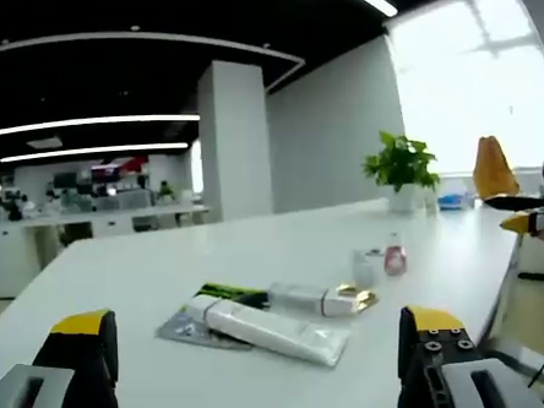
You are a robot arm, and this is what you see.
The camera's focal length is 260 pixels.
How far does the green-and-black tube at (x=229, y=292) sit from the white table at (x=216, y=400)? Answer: 8.8 inches
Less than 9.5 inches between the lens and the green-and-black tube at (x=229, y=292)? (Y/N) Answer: N
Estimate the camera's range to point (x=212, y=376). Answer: 7.5 inches
